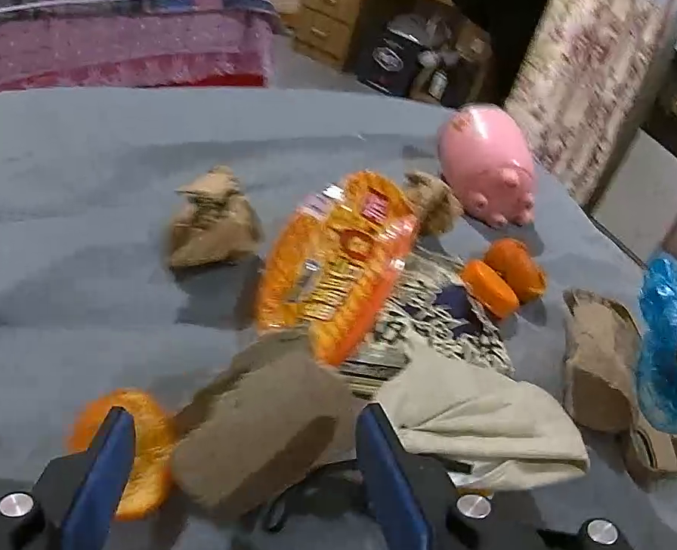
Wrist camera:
How far back from the lens is the orange peel @ column 149, row 453? A rough figure will do. 13 cm
8 cm — is the brown paper wad @ column 267, row 432 closer than that to the camera? no
what depth is point column 162, row 11 at
A rough figure will do. 91 cm
Depth estimate for point column 451, row 100, please. A rough figure will do. 202 cm
How far does point column 281, row 188 lie from the point of view of this shot? A rough figure will do. 29 cm
Camera-to-point column 483, row 478 range? A rough figure will do. 14 cm
Need to know the nearer one: point column 112, row 132 or point column 520, row 390. point column 520, row 390
